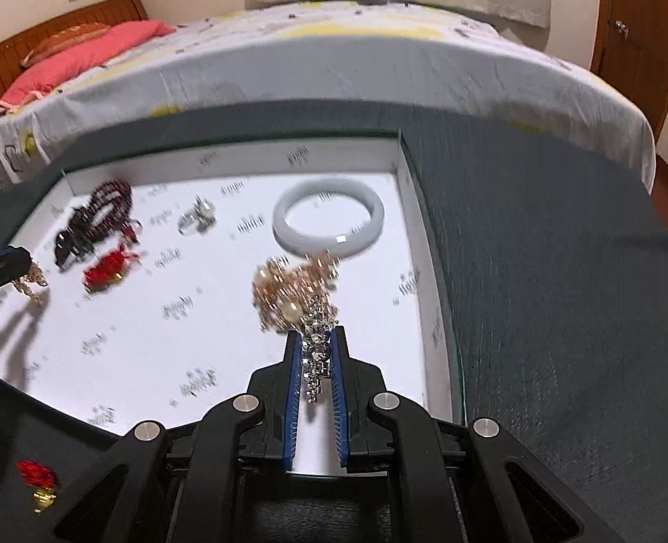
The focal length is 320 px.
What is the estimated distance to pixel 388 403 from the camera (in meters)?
0.078

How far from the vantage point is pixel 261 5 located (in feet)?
4.291

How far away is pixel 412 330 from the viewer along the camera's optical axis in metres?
0.150

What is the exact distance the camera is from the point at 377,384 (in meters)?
0.089

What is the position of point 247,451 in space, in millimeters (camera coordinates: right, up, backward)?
(-19, -42, -64)

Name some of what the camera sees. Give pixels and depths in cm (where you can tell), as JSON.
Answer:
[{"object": "white bangle", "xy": [328, 218]}, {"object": "silver rhinestone chain", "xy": [320, 350]}, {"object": "dark table", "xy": [575, 329], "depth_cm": 14.4}]

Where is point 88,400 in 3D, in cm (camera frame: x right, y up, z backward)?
(-12.8, -7.0, -12.3)

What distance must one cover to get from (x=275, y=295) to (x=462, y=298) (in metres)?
0.099

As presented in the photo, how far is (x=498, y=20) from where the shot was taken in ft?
3.762

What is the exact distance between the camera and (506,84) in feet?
1.096

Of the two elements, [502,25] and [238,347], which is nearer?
[238,347]

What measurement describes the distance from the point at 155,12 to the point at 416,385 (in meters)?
2.445

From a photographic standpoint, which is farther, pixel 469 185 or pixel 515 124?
pixel 515 124

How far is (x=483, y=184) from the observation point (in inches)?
9.51

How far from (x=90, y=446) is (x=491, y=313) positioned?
0.218 metres

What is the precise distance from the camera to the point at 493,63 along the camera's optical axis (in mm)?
322

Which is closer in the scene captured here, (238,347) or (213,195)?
(238,347)

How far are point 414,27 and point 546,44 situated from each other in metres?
1.551
